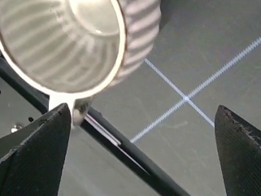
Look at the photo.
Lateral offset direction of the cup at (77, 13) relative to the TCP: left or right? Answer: The answer is left.
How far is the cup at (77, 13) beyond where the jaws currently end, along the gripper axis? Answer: Something like 0.113 m.
